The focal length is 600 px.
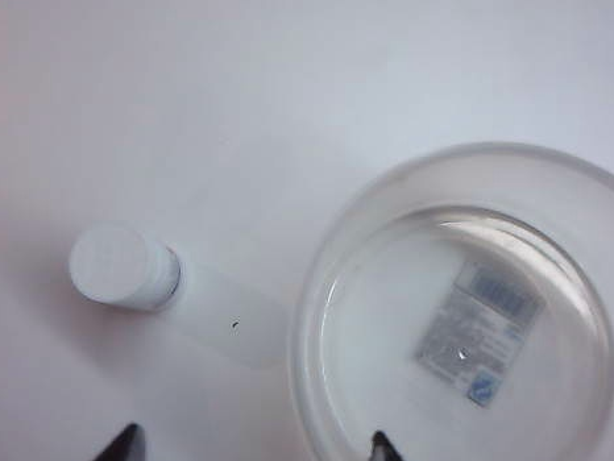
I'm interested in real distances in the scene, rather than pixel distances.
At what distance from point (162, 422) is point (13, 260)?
11.0 centimetres

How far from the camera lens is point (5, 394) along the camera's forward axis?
0.951 ft

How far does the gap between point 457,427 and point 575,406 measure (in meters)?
0.05

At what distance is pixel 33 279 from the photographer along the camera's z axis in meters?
0.30

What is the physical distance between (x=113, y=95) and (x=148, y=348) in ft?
0.43

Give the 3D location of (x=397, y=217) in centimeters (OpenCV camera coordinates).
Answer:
(4.4, -0.6, 29.4)

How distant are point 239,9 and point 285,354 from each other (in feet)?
0.60

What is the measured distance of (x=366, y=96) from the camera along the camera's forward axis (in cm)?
30.6

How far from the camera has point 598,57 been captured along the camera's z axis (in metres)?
0.30

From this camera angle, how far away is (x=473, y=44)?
1.011 ft

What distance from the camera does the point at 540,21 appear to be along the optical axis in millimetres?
308

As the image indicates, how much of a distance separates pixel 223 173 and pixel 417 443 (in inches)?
6.18

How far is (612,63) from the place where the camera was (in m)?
0.30

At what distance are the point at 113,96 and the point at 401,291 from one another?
18.0 cm

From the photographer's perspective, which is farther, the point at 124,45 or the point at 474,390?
the point at 124,45

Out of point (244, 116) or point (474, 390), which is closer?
point (474, 390)

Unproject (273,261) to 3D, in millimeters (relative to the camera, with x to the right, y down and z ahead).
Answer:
(-16, 15, 294)

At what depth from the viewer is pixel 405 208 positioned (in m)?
0.29

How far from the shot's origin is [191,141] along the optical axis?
0.31 m

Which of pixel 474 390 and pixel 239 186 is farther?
pixel 239 186

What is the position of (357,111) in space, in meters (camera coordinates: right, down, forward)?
(0.026, -0.061, 0.305)
